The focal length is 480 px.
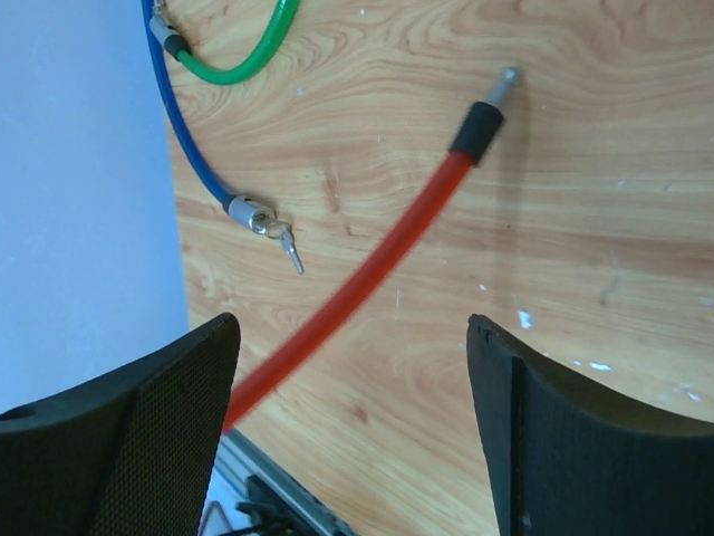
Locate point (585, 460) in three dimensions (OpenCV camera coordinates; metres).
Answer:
(0.032, 0.027, 0.067)

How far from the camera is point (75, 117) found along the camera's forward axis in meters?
0.551

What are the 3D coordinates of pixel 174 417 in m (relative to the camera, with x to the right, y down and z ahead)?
(-0.038, 0.031, 0.102)

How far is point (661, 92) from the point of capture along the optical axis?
0.585 feet

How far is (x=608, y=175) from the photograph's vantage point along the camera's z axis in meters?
0.199

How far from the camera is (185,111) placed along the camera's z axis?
523 mm

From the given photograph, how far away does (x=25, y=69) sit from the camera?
516mm

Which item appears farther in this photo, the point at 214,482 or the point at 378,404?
the point at 214,482

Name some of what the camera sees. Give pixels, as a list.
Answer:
- green cable [240,69]
- blue cable [189,145]

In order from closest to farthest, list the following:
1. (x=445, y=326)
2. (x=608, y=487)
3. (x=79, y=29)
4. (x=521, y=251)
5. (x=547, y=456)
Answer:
(x=608, y=487)
(x=547, y=456)
(x=521, y=251)
(x=445, y=326)
(x=79, y=29)

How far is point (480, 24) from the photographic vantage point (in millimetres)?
233

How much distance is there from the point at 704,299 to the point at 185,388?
0.613ft

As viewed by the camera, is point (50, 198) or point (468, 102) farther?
point (50, 198)

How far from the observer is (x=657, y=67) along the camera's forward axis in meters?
0.178

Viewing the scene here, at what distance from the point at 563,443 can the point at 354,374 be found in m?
0.298

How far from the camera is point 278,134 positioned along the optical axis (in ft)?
1.276

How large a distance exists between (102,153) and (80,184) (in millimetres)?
44

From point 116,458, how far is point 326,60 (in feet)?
0.998
